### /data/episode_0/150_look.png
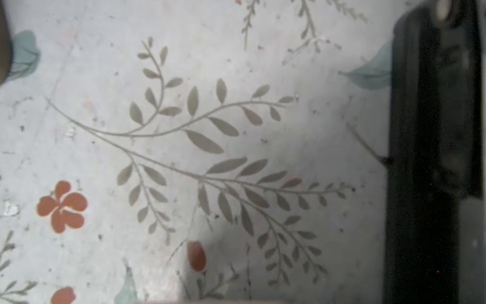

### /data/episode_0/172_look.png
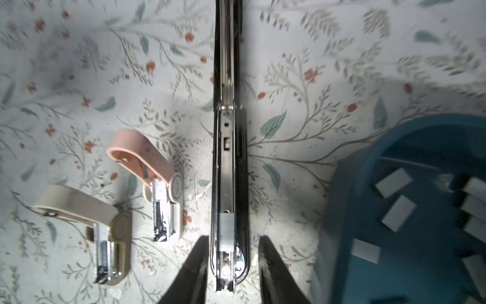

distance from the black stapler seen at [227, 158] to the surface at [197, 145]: 0.049 m
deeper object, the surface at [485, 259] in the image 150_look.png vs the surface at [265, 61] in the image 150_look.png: the surface at [265, 61] in the image 150_look.png
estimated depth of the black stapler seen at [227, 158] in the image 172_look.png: 0.143 m
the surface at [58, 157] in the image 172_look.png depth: 0.199 m
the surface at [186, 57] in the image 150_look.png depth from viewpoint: 0.105 m
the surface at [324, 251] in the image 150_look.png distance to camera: 0.102 m
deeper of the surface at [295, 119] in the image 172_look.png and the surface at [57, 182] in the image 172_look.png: the surface at [57, 182] in the image 172_look.png
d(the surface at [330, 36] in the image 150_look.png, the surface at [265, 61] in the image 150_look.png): 0.022 m
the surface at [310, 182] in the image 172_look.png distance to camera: 0.158 m
